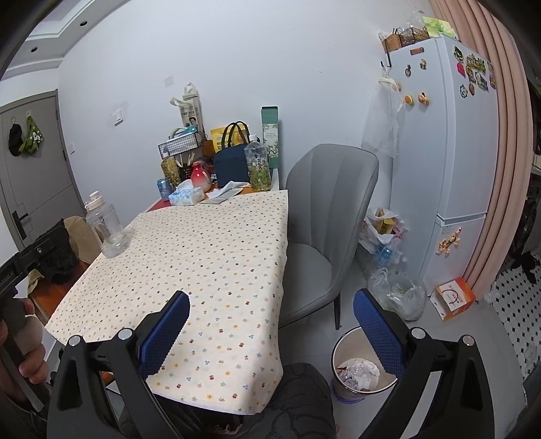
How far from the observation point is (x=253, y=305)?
0.359 m

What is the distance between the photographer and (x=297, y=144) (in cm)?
113.4

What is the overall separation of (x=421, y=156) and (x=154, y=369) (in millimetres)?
1170

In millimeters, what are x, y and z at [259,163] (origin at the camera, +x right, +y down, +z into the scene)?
(-42, -267, 789)

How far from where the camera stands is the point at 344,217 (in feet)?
2.295

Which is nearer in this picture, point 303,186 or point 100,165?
point 303,186

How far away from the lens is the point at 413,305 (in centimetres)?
81.2

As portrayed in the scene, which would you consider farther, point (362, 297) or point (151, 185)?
point (151, 185)

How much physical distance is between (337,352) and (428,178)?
34.80 inches

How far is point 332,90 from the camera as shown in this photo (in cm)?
94.4

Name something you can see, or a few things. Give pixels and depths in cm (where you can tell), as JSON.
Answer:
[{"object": "small white bin", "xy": [362, 373], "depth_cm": 61.6}, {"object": "fridge", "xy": [446, 152]}, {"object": "orange box", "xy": [453, 299]}, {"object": "grey chair", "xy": [325, 230], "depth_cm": 87.7}]

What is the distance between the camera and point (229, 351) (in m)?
0.283

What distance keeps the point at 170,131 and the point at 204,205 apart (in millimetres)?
722

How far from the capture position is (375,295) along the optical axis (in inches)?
38.80

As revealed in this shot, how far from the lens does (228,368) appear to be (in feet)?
0.838

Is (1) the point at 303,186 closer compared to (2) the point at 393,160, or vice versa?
(1) the point at 303,186

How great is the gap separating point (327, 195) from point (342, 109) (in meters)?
0.608

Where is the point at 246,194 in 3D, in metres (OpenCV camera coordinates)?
(-0.093, -0.145, 0.798)
